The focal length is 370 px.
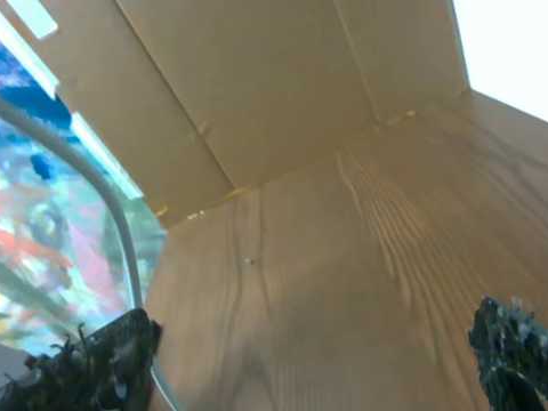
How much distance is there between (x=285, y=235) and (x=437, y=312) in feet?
1.067

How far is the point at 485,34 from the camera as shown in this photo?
669 mm

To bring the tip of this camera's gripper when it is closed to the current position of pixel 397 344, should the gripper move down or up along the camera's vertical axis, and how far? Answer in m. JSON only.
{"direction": "down", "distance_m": 0.122}

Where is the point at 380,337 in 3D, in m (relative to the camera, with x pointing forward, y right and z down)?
(0.425, 0.125, 0.154)

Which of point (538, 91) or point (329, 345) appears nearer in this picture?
point (329, 345)

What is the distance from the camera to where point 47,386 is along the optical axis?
0.207ft

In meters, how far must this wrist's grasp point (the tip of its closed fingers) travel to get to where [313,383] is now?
0.370

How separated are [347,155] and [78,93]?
593mm

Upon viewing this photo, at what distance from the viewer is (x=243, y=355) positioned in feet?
1.653

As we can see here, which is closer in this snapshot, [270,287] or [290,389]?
[290,389]

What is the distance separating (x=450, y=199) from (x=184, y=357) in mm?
468

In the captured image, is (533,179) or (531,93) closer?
(533,179)

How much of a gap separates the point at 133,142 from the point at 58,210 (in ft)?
0.883

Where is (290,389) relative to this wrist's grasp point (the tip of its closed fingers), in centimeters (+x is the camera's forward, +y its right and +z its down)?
(33.3, 1.3, 17.9)

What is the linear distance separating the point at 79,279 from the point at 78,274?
0.054 ft

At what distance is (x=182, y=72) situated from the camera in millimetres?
795

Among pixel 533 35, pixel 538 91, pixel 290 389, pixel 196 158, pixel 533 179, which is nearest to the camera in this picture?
pixel 290 389

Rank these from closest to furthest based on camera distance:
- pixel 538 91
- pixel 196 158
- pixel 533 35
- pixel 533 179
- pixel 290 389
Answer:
1. pixel 290 389
2. pixel 533 179
3. pixel 533 35
4. pixel 538 91
5. pixel 196 158

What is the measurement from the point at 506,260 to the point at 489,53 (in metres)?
0.465

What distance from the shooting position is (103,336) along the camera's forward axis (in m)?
0.081

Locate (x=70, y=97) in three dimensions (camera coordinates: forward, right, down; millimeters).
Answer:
(818, -432, -230)

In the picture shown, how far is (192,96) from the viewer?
820mm

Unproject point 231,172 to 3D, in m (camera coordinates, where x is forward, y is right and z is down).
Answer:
(0.907, -0.101, -0.079)

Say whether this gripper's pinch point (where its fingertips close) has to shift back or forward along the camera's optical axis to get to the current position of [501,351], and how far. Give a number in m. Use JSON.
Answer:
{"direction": "back", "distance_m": 0.023}

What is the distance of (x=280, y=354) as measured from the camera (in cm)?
47.6

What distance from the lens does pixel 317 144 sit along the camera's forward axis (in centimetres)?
87.7

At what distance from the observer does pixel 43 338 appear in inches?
44.95
